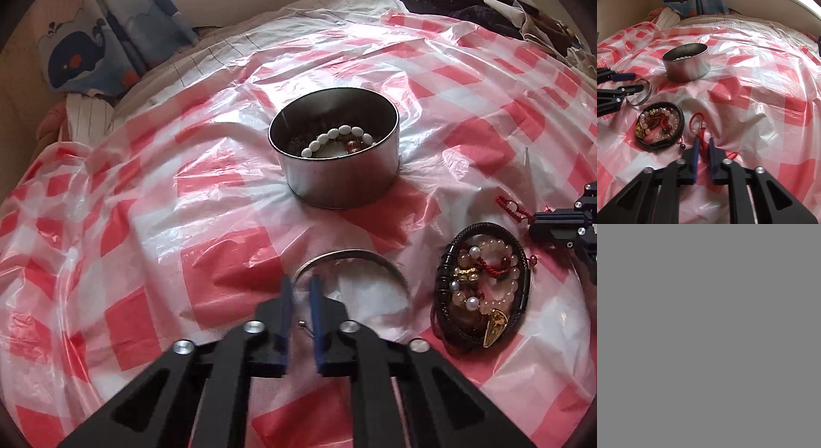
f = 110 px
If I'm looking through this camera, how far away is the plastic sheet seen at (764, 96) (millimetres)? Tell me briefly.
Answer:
132 mm, roughly.
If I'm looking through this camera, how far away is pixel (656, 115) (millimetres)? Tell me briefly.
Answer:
138 mm, roughly.
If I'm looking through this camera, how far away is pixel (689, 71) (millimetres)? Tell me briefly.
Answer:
178 mm, roughly.
